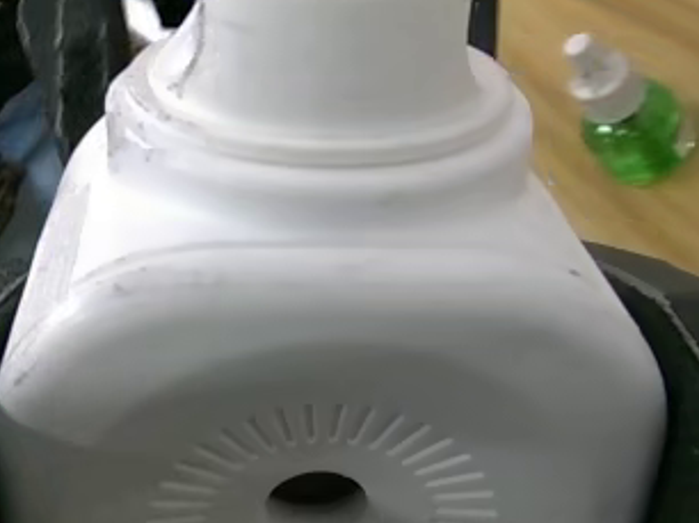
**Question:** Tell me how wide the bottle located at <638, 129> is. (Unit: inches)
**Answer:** 1.5

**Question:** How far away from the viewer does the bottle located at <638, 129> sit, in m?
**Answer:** 0.396

